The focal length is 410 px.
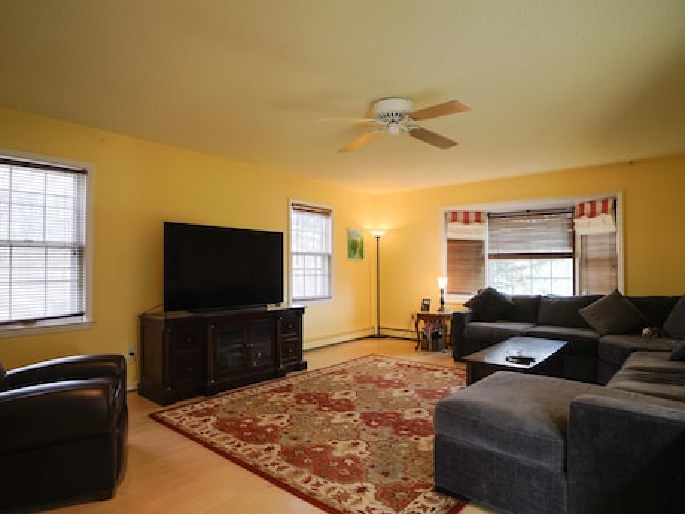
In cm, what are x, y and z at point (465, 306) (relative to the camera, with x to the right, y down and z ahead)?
(168, 69, 572)

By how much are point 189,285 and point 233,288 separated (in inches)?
19.6

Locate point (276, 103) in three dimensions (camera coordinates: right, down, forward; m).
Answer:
(-0.51, -1.16, 3.19)

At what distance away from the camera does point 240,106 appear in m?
3.23

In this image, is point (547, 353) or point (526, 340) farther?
point (526, 340)

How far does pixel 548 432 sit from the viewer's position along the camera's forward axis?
1.82 meters

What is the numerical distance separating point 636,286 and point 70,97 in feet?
20.0

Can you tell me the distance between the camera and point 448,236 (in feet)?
21.2

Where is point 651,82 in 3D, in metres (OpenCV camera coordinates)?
(2.07, -1.16, 2.93)

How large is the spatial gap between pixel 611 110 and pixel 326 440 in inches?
132

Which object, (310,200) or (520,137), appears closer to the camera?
(520,137)

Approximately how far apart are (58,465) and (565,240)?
5.94m

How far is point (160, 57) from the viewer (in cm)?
249

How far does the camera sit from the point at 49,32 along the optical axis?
221 cm

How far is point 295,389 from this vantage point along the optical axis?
3892mm

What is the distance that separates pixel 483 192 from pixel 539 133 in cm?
219

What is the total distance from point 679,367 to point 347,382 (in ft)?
8.64

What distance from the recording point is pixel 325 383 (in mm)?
4103

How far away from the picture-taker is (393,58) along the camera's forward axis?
256 cm

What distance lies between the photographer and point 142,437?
2.82 metres

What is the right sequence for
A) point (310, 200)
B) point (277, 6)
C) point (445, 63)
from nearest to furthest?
1. point (277, 6)
2. point (445, 63)
3. point (310, 200)

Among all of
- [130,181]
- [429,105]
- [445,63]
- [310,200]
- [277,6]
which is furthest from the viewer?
[310,200]

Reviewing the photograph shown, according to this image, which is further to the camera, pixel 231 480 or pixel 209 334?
pixel 209 334
